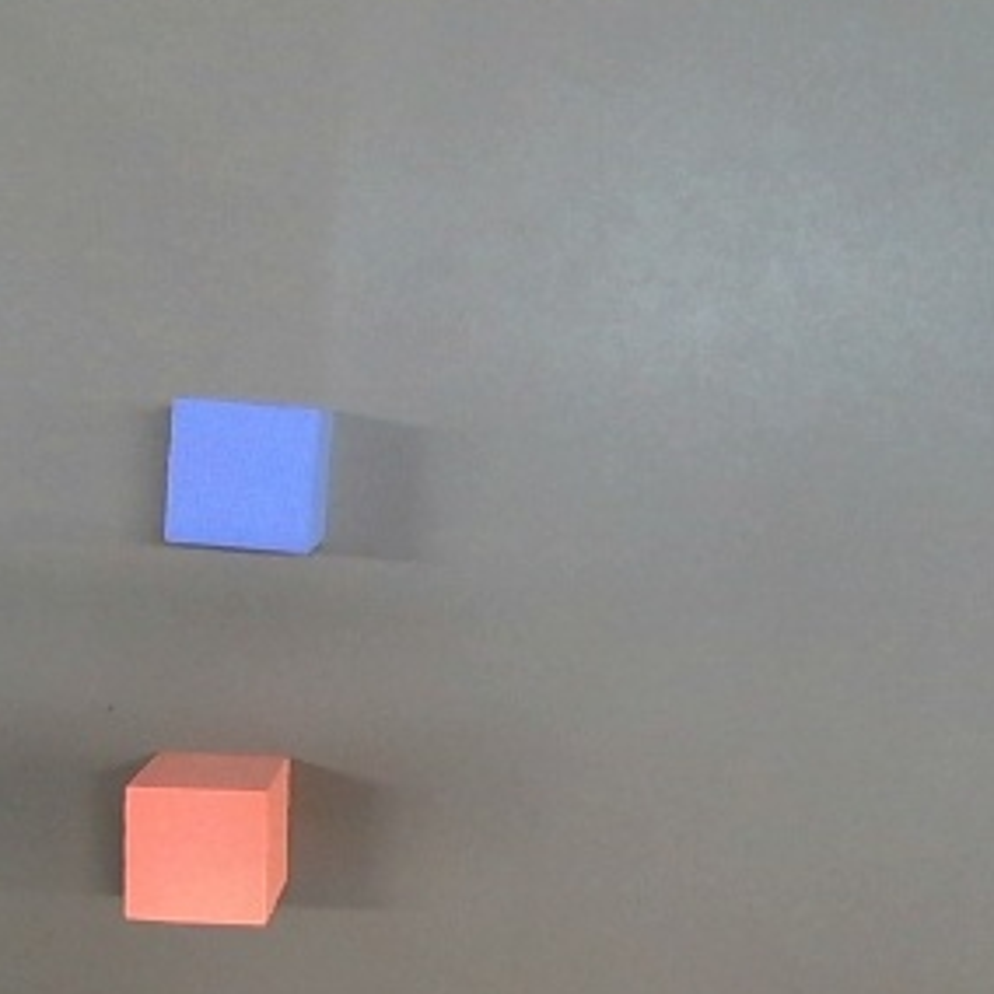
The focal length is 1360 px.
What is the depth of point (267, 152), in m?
0.601
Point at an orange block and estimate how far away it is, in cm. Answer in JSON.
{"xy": [204, 817], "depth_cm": 58.2}
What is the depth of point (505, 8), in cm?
59.1
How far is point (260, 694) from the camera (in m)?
0.635
